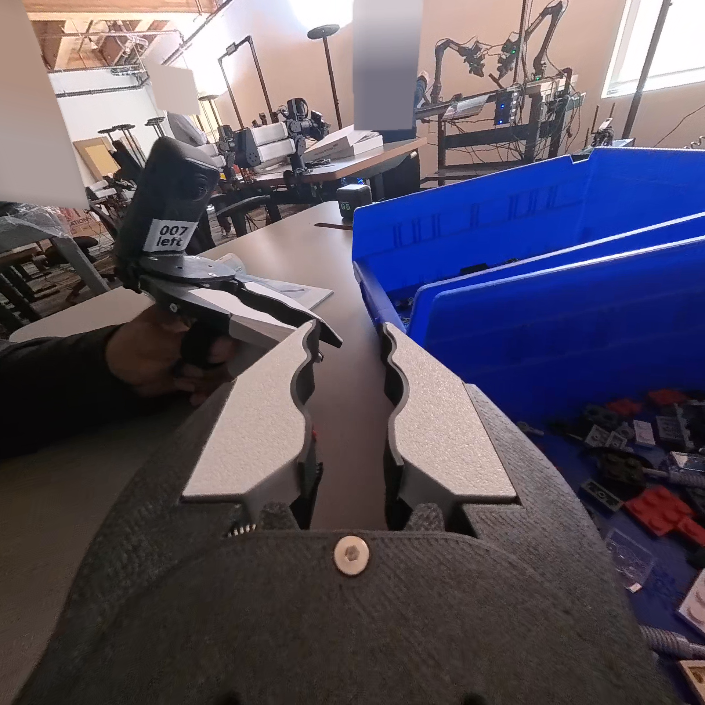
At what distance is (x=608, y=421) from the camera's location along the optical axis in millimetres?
182

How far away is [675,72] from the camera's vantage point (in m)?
2.20

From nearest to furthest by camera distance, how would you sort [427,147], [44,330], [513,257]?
[513,257], [44,330], [427,147]

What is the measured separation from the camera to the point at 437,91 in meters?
2.77

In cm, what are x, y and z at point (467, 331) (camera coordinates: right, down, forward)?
(6.3, -1.1, 16.1)

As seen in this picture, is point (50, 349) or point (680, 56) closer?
point (50, 349)

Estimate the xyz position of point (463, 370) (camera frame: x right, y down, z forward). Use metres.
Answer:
(0.065, 0.010, 0.174)

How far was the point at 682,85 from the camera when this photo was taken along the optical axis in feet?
7.10

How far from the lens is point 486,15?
2.50m

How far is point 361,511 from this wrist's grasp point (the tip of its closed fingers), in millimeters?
111

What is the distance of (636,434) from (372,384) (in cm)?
17.1

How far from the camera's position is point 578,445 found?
17.7cm

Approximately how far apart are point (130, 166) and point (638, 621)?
5.360 feet

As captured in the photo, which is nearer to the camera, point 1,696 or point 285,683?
point 285,683

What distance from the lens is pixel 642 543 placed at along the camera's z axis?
0.451 feet

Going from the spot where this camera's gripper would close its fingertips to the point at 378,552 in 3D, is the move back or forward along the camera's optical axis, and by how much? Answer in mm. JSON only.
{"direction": "back", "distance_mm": 102}

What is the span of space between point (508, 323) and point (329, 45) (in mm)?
5225

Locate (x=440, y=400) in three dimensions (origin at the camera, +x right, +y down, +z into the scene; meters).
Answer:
(0.026, 0.014, 0.089)

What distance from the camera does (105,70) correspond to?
4.92 m

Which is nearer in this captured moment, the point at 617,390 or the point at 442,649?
the point at 442,649

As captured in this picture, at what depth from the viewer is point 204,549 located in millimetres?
51

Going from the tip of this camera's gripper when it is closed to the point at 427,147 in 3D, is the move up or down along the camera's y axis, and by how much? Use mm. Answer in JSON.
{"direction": "up", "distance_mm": 2407}

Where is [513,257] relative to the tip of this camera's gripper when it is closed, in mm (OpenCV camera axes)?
(203, -104, 219)

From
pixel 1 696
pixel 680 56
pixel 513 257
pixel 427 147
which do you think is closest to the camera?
pixel 1 696

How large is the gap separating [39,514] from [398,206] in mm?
410

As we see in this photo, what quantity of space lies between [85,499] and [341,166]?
1443 millimetres

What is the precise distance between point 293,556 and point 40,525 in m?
0.28
